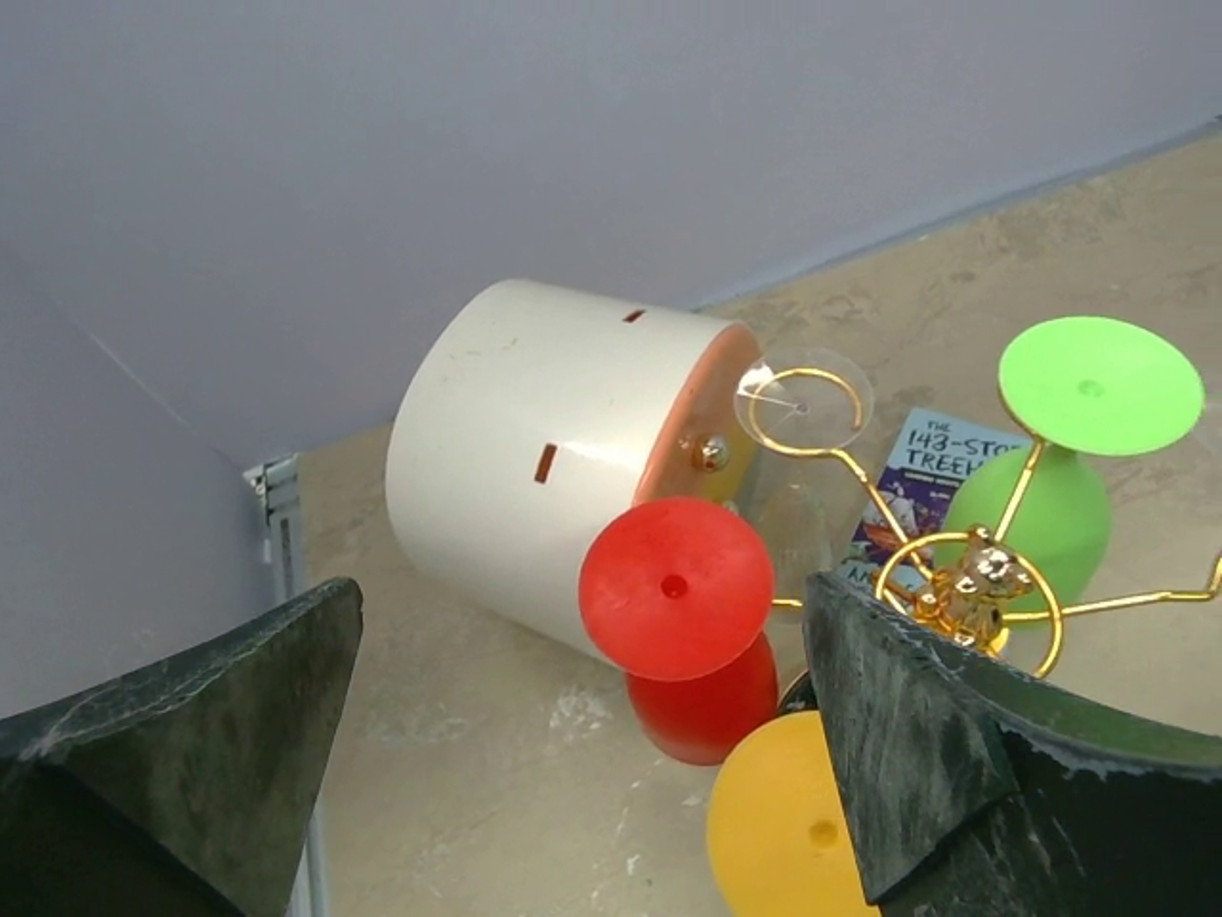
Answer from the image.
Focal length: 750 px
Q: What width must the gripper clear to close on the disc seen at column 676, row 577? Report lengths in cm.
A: 7.3 cm
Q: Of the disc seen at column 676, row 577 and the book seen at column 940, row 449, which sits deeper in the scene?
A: the book
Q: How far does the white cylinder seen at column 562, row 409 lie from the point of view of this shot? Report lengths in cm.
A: 41.5 cm
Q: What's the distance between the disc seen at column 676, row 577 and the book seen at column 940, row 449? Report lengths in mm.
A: 418 mm
